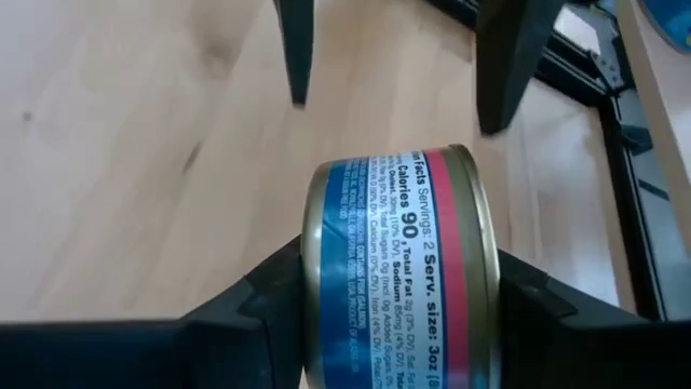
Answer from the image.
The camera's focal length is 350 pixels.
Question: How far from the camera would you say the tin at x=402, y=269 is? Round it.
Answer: Approx. 8cm

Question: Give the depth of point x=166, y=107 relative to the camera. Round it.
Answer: Approx. 23cm

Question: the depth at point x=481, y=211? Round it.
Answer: Approx. 8cm

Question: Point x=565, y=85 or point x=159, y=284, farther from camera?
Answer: Point x=565, y=85

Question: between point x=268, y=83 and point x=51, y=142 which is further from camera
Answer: Point x=268, y=83

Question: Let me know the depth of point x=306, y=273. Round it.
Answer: Approx. 8cm

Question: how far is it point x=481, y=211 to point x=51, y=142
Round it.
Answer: Approx. 23cm

